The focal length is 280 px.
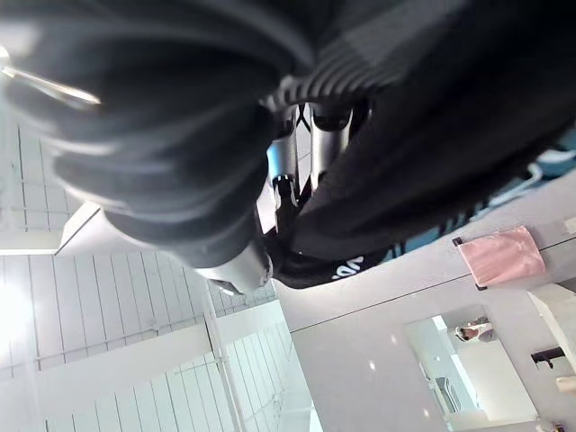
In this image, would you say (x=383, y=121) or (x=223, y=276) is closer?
(x=383, y=121)

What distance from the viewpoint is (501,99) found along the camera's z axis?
57 mm

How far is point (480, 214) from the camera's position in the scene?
7.7 centimetres

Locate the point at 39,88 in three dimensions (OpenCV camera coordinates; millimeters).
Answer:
(-37, -22, 44)

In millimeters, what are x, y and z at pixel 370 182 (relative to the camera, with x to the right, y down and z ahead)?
(27, -13, 80)

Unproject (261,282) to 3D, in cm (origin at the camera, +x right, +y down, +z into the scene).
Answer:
(-0.5, 2.1, 11.1)

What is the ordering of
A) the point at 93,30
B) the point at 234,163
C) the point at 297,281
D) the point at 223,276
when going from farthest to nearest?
the point at 297,281, the point at 223,276, the point at 234,163, the point at 93,30

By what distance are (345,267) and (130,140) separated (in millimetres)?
98

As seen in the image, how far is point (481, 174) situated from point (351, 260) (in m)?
0.058

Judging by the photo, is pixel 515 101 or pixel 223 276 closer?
pixel 515 101

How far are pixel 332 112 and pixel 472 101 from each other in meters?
0.063

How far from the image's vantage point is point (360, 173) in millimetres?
82

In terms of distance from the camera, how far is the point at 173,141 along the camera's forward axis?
0.158ft

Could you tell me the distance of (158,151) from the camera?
0.160ft

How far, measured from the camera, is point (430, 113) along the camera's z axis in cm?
6.3

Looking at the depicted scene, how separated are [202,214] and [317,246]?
0.052m

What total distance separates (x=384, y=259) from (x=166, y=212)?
0.286 ft

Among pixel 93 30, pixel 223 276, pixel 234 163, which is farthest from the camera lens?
pixel 223 276

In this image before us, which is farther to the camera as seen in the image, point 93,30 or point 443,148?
point 443,148

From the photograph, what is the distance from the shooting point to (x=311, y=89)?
65 mm

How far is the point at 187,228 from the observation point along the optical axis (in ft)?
0.219

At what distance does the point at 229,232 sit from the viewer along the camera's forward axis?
7.5cm

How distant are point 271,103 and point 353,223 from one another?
46 millimetres
